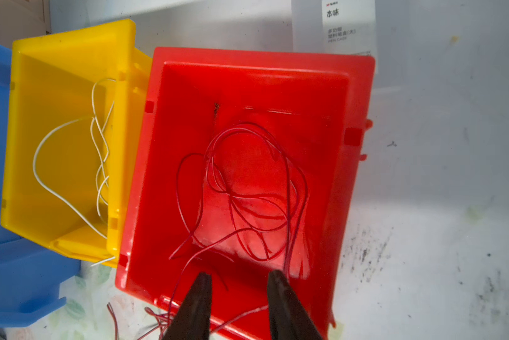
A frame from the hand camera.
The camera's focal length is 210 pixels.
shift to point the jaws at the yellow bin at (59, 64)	Left 16 centimeters, then up 7 centimeters.
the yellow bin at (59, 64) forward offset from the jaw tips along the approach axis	14 centimeters.
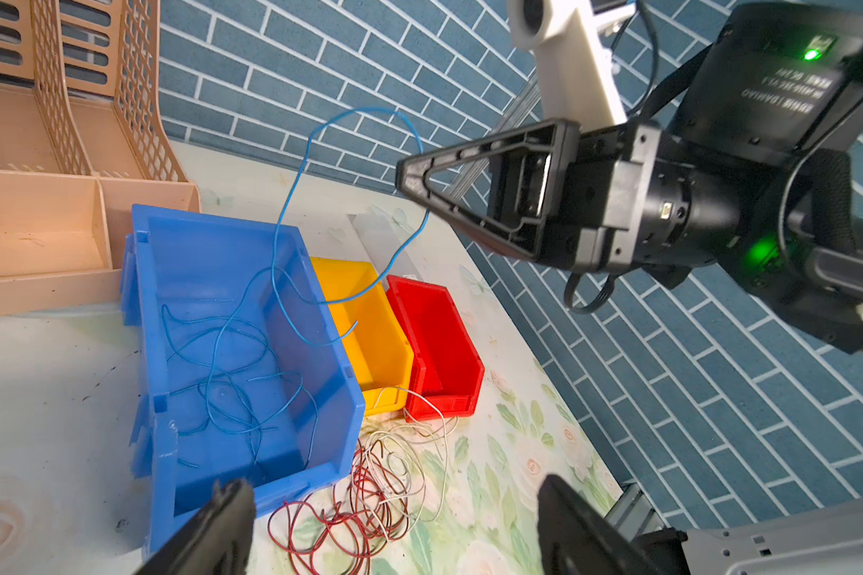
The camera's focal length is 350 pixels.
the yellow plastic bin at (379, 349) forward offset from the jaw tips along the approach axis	31 centimeters.
